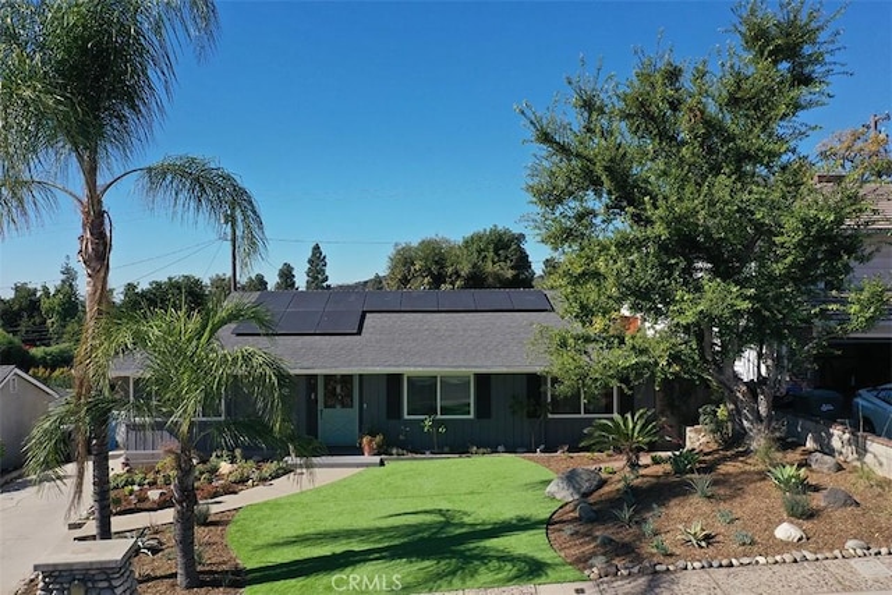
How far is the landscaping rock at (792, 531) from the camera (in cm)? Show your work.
Endpoints: (773, 531), (807, 537)
Physical span ≈ 44.4 cm
Apparent span = √((807 − 773)² + (537 − 531)²) = 35 px
Focal length ≈ 650 px
Depth = focal length × physical span ÷ apparent span = 650 × 44.4 ÷ 35 = 824.6 cm
